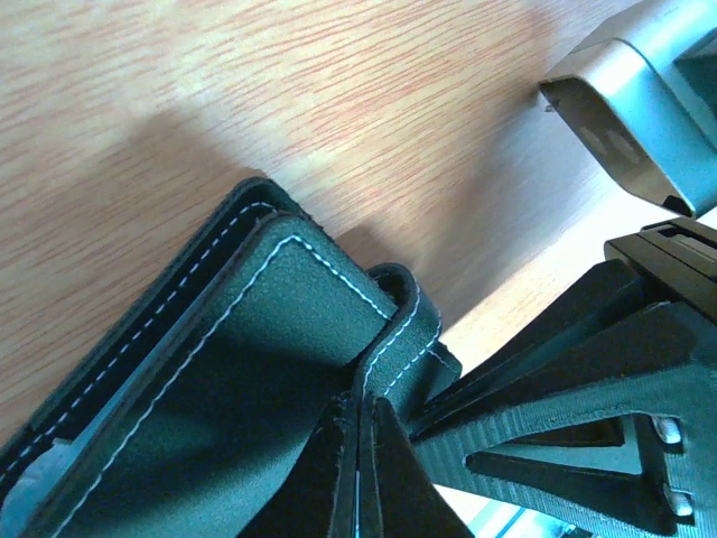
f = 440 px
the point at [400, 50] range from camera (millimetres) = 86
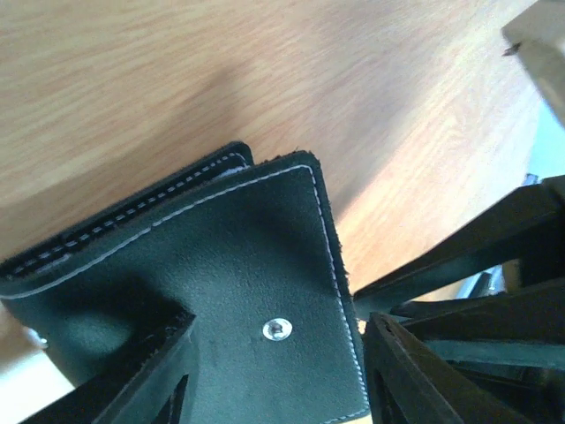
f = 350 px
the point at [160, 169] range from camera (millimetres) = 94
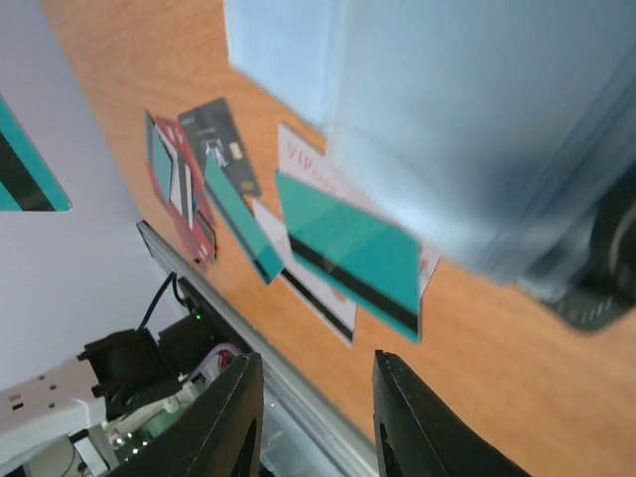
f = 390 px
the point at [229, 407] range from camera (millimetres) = 69
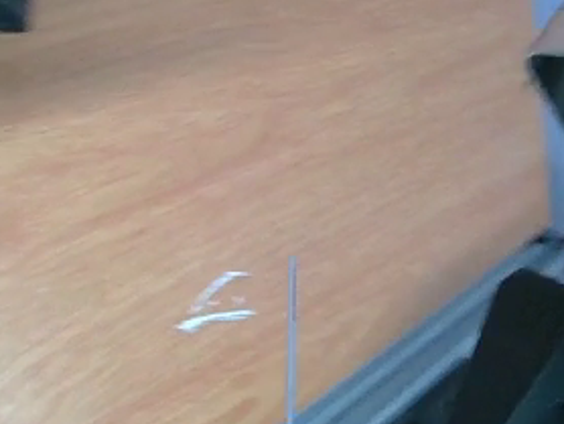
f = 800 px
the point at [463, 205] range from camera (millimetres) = 538
